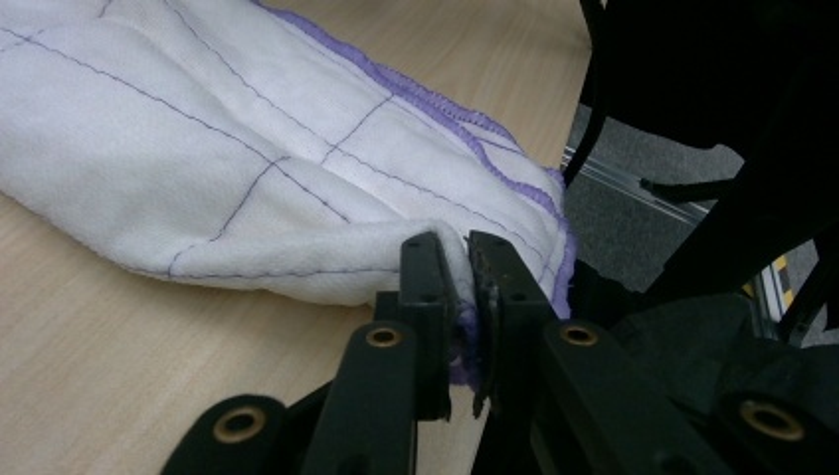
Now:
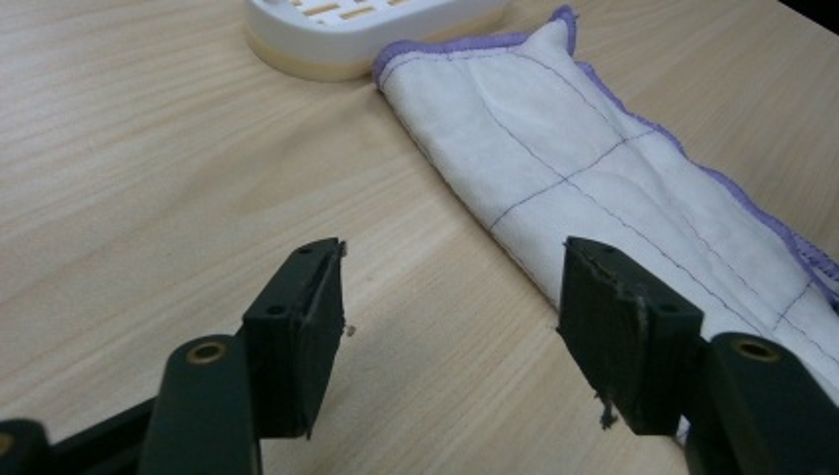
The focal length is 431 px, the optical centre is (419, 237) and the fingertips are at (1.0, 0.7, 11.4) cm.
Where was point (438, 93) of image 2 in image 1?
out of view
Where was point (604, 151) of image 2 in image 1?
[108, 2]
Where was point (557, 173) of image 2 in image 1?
[15, 35]
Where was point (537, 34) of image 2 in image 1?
out of view
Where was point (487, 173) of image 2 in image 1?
out of view
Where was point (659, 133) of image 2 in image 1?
out of view
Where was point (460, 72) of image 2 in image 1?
out of view
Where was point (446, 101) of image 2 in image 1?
out of view
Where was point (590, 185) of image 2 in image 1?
[62, 38]
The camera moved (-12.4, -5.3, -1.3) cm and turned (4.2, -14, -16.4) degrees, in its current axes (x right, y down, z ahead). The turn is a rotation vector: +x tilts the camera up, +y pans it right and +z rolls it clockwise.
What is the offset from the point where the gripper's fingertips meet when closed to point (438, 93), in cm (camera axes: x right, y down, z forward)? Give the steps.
Match in image 1: out of view, so can't triangulate
Depth by eye ≈ 18.2 cm
Right of the camera = (x − centre x) × depth ÷ focal length = (438 − 419) × 18.2 ÷ 431 = 0.8 cm
Down from the camera = (y − centre y) × depth ÷ focal length = (93 − 237) × 18.2 ÷ 431 = -6.1 cm
Offset = (right, down, depth) − fingertips = (0.8, -6.1, 18.2) − (1.0, 0.7, 11.4) = (-0.2, -6.8, 6.8) cm
Is that point where the fingertips would close? no
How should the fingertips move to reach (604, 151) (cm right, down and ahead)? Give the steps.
Match in image 1: (108, 2)
Lens distortion: small
Corrected for the turn = (108, 2) rotated by (-4.2, 14, 16.4) degrees = (313, 12)
Disparity in x = 313 − 604 = -291 px
Pixels from centre = 313 − 419 = -106 px
Depth = (focal length × move right − pixels from centre × move ahead) ÷ disparity = (431 × (-12.4) − (-106) × (-1.3)) ÷ (-291) = (-5344.4 − 137.8) ÷ (-291) = -5482.2 ÷ (-291) = 18.8 cm
Right of the camera = (x − centre x) × depth ÷ focal length = (604 − 419) × 18.8 ÷ 431 = 8.1 cm
Down from the camera = (y − centre y) × depth ÷ focal length = (151 − 237) × 18.8 ÷ 431 = -3.8 cm
Offset = (right, down, depth) − fingertips = (8.1, -3.8, 18.8) − (1.0, 0.7, 11.4) = (7.1, -4.5, 7.4) cm
Is that point where the fingertips would close? no
